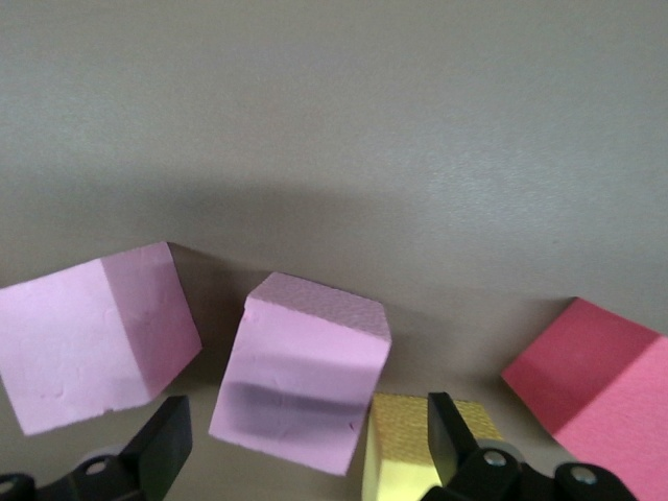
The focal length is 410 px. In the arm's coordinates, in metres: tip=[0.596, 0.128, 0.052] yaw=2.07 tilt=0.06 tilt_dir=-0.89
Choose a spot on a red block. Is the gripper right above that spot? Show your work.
Red block: pixel (594, 377)
Going straight down, the gripper lands at: (310, 399)
Error right in the image ≈ 0.118 m
Error up in the image ≈ 0.005 m
Image right, in the arm's axes = (cos(yaw), sin(yaw)) = (cos(2.07), sin(2.07)) = (-0.479, 0.878)
Image up, in the arm's axes = (-sin(yaw), cos(yaw)) = (-0.878, -0.479)
Move = error right × image right + error up × image up = 0.118 × (-0.479, 0.878) + 0.005 × (-0.878, -0.479) = (-0.061, 0.101) m
Target = tip + move = (0.596, 0.128) + (-0.061, 0.101) = (0.535, 0.229) m
Distance to move = √((-0.061)² + 0.101²) = 0.118 m
Lined up (within 0.02 m)? 0.118 ≥ 0.02, so no
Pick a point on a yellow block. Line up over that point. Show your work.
Yellow block: pixel (419, 449)
Going straight down, the gripper lands at: (310, 399)
Error right in the image ≈ 0.046 m
Error up in the image ≈ -0.030 m
Image right, in the arm's axes = (cos(yaw), sin(yaw)) = (cos(2.07), sin(2.07)) = (-0.479, 0.878)
Image up, in the arm's axes = (-sin(yaw), cos(yaw)) = (-0.878, -0.479)
Move = error right × image right + error up × image up = 0.046 × (-0.479, 0.878) + (-0.030) × (-0.878, -0.479) = (0.004, 0.055) m
Target = tip + move = (0.596, 0.128) + (0.004, 0.055) = (0.600, 0.183) m
Distance to move = √(0.004² + 0.055²) = 0.055 m
Lined up to begin with (within 0.02 m)? 0.055 ≥ 0.02, so no
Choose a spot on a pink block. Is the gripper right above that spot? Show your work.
Pink block: pixel (302, 385)
Going straight down, the gripper lands at: (310, 399)
Error right in the image ≈ -0.003 m
Error up in the image ≈ 0.007 m
Image right, in the arm's axes = (cos(yaw), sin(yaw)) = (cos(2.07), sin(2.07)) = (-0.479, 0.878)
Image up, in the arm's axes = (-sin(yaw), cos(yaw)) = (-0.878, -0.479)
Move = error right × image right + error up × image up = -0.003 × (-0.479, 0.878) + 0.007 × (-0.878, -0.479) = (-0.005, -0.006) m
Target = tip + move = (0.596, 0.128) + (-0.005, -0.006) = (0.591, 0.122) m
Distance to move = √((-0.005)² + (-0.006)²) = 0.008 m
Lined up (within 0.02 m)? 0.008 < 0.02, so yes
